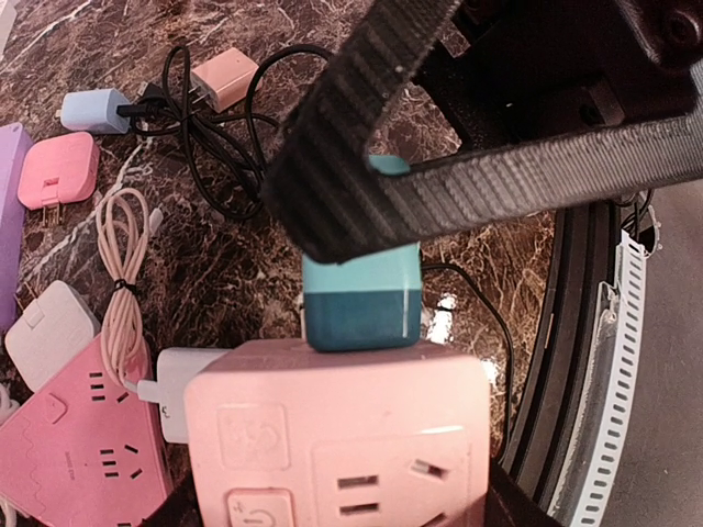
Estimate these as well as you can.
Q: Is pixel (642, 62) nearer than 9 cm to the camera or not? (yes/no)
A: yes
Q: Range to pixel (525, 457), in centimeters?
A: 22.2 cm
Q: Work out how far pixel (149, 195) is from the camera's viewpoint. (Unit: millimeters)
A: 239 mm
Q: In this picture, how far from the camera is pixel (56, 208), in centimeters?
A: 22.2 cm
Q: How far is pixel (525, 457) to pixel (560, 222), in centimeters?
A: 19.8 cm
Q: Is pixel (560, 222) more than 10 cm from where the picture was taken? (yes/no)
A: yes
